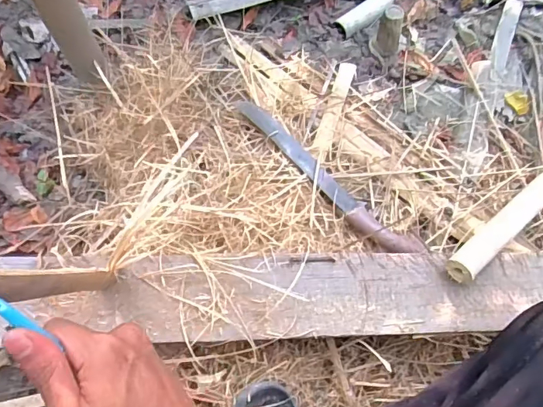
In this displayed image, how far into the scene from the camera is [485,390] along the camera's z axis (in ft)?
1.50

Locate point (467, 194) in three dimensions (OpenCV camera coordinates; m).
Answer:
(0.327, -0.015, 0.781)

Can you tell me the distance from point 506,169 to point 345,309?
439 millimetres

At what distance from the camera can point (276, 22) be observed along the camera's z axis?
100.0 cm

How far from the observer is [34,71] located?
3.025 feet

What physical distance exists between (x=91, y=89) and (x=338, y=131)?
0.45 metres

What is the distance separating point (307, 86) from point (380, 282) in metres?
0.44

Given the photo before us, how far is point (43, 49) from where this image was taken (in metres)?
0.95

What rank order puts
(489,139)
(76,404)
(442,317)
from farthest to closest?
(489,139), (442,317), (76,404)

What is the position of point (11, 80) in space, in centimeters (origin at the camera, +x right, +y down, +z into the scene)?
(-50.9, -24.0, 91.4)

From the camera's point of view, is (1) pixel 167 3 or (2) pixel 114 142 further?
(1) pixel 167 3

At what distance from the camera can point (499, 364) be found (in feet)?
1.53

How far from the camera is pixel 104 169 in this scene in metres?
0.81

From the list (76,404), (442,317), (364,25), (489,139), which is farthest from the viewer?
(364,25)

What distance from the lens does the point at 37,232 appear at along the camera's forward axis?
0.79 metres

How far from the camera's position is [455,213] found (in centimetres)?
76.5

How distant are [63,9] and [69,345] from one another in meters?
0.60

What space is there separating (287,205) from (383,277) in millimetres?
206

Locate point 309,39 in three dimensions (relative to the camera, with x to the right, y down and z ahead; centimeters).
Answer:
(8.0, -34.9, 99.0)

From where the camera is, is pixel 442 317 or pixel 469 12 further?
pixel 469 12

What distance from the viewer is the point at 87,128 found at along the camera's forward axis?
0.82 meters

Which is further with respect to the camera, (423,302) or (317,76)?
(317,76)
